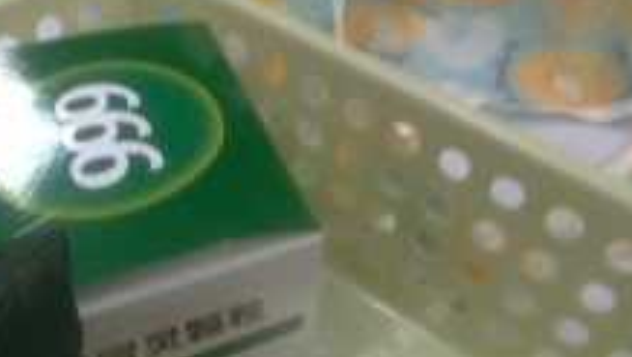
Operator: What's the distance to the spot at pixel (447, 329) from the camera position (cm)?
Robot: approximately 19.8 centimetres
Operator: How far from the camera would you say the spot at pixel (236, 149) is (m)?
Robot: approximately 0.143 metres
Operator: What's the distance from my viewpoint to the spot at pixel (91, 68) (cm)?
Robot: approximately 16.0 centimetres
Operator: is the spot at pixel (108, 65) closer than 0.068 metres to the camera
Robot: no
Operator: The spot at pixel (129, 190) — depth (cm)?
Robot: approximately 13.2 centimetres
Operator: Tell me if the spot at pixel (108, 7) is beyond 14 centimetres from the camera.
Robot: yes
